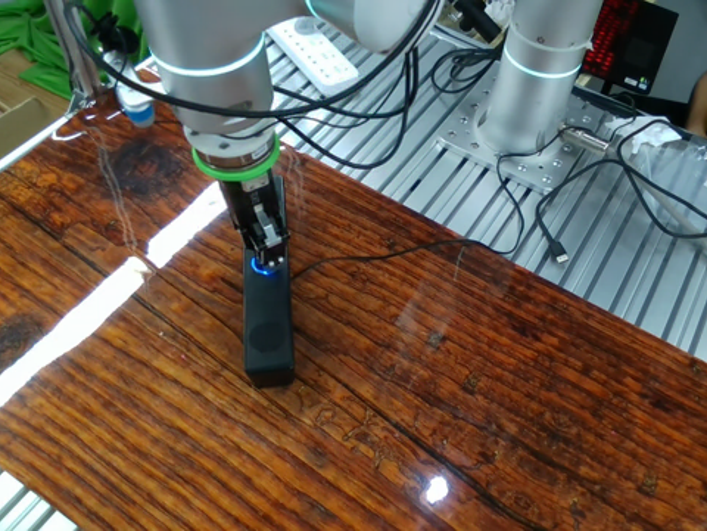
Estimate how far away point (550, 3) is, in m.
0.926
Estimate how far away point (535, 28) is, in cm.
96.0
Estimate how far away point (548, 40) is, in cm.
96.4
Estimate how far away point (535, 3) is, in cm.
94.0
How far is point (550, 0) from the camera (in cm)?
92.4
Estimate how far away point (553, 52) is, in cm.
97.9
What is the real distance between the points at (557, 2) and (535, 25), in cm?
4.8
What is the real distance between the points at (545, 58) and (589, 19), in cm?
8.0
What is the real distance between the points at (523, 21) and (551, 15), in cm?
4.8
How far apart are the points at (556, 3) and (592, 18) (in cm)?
6.7
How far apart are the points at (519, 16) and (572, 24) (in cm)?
8.1
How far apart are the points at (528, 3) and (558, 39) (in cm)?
6.6
